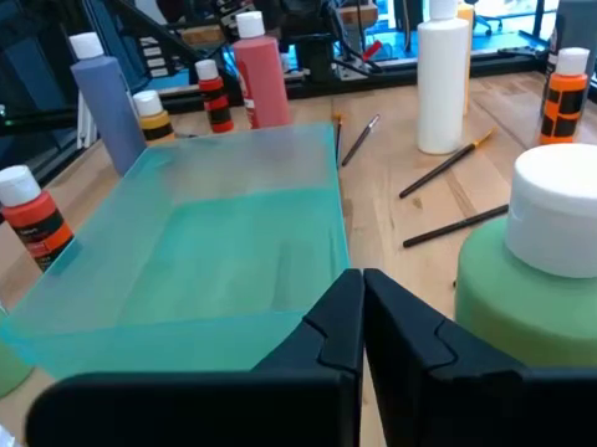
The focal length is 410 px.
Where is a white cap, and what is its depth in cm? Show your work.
Position in the image: (14, 185)
Edge pixels: (6, 169), (23, 203)
Apparent span = sqrt((23 - 6)^2 + (203 - 169)^2) = 38 px
Actual span: about 2.9 cm
Depth = focal length * actual span / apparent span = 410 * 2.9 / 38 = 31.3 cm
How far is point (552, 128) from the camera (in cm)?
43.0
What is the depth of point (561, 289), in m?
0.09
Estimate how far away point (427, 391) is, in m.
0.06
